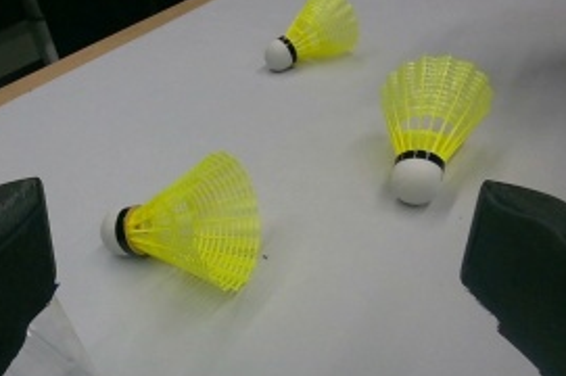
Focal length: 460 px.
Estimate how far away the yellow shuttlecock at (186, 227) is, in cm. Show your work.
Actual size ≈ 5.4 cm
Edge pixels: (165, 191), (223, 288)
Apparent size = √((223 − 165)² + (288 − 191)²) = 113 px
Distance = focal length × actual size ÷ apparent size = 460 × 5.4 ÷ 113 = 22.0 cm
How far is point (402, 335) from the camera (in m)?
0.194
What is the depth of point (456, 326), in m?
0.194
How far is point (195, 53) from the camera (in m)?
0.490
